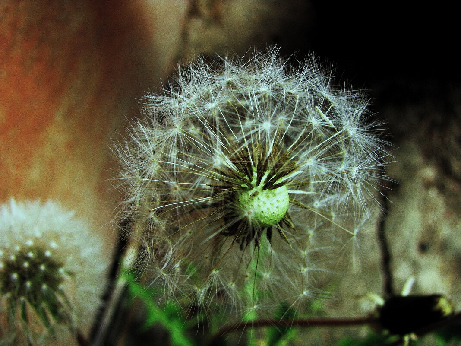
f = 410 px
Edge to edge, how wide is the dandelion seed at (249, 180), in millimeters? 42 mm
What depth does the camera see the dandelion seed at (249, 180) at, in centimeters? 6.1 cm
